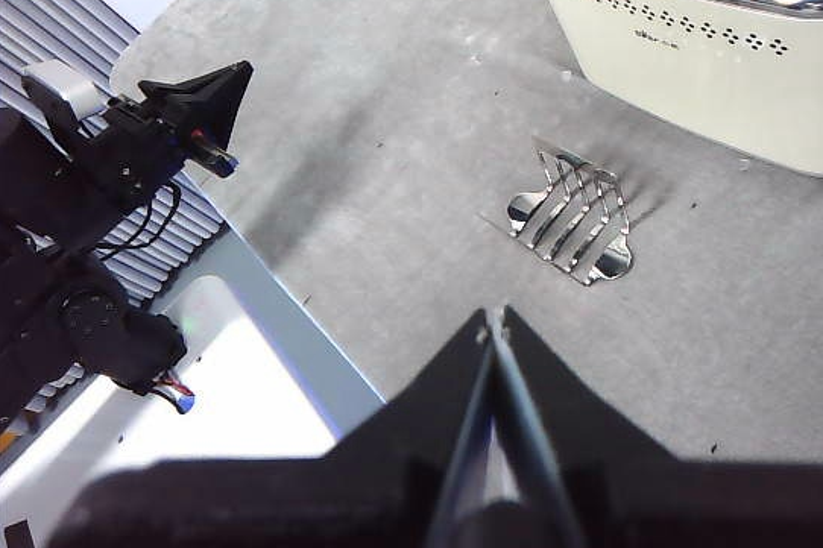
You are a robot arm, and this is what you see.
1. quick check: the toaster left or right of the tool tip
right
2. Looking down the gripper's axis, how far ahead of the tips is the toaster (centimeters)? Round it.
24 cm
3. Which way in the onboard image, up or down, gets the tool pointing at the toaster?
up
